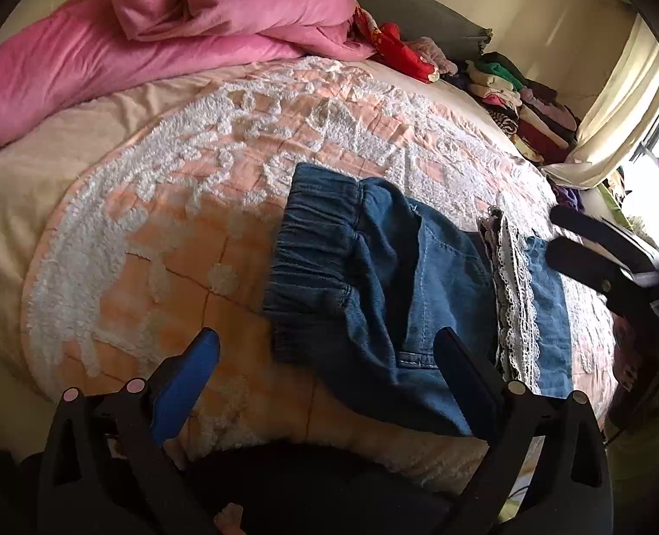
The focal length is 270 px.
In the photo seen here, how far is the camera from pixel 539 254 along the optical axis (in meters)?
0.249

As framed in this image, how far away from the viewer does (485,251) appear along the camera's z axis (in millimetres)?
213

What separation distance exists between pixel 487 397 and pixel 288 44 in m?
0.682

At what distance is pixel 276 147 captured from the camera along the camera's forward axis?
0.235m

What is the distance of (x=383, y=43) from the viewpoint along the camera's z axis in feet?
2.459

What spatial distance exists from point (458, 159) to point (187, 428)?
473mm

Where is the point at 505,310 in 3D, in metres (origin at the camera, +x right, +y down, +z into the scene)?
(0.144, 0.036, 0.181)

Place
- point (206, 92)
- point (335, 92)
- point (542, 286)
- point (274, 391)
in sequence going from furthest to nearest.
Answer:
point (335, 92)
point (206, 92)
point (542, 286)
point (274, 391)

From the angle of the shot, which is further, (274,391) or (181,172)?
(181,172)

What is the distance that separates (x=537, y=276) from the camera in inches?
9.05

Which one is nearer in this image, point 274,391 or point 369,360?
point 369,360

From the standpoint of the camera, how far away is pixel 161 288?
0.439 ft

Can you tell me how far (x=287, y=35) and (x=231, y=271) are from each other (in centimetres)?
53.9

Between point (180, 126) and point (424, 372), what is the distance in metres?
0.296

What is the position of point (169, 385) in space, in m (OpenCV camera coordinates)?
(-0.049, 0.037, 0.066)

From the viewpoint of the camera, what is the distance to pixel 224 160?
19.9 cm

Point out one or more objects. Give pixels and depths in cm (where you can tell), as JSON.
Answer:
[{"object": "red garment", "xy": [400, 56], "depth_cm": 75.9}, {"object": "wide bed", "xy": [109, 208], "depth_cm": 13.4}, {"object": "pale curtain", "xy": [617, 113]}, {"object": "denim pants", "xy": [390, 295], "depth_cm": 13.6}]

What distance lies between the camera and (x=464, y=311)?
18.1 centimetres
